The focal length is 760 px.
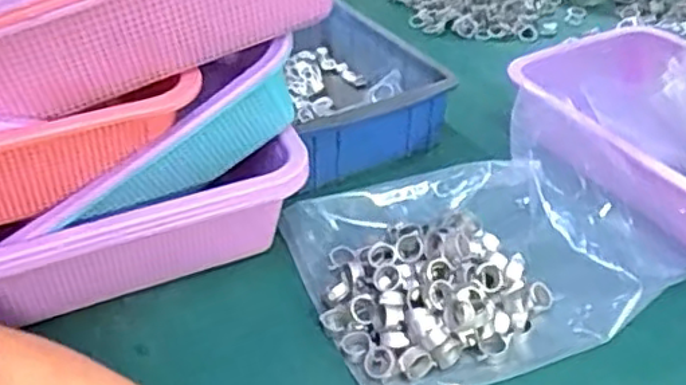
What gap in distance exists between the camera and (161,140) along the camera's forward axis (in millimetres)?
485

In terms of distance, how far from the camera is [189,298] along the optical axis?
560 millimetres

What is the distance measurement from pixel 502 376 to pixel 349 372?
10.1 centimetres

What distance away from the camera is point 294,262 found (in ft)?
1.939

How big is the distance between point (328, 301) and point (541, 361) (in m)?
0.152

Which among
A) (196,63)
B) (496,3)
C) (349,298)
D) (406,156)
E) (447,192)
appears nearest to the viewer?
(196,63)

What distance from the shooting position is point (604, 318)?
519 mm

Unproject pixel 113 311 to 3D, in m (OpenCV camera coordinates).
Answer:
(-0.164, 0.086, 0.547)

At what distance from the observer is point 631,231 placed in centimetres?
56.7

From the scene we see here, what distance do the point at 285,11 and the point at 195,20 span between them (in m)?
0.062

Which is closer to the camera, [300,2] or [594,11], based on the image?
[300,2]

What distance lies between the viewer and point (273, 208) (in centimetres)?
53.8

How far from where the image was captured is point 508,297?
524mm

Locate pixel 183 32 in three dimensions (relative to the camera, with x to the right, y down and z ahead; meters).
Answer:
(-0.094, -0.094, 0.452)

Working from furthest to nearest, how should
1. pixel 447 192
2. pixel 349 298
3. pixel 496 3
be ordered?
pixel 496 3, pixel 447 192, pixel 349 298

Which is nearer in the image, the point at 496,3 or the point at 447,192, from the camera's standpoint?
the point at 447,192

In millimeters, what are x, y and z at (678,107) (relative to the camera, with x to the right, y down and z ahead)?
(242, -61, 546)

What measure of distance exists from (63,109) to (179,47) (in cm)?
7.7

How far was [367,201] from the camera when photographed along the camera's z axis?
0.626m

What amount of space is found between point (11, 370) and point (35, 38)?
189mm

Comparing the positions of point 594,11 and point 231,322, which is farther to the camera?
point 594,11

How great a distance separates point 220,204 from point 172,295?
0.313 ft

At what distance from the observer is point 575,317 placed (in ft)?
1.735
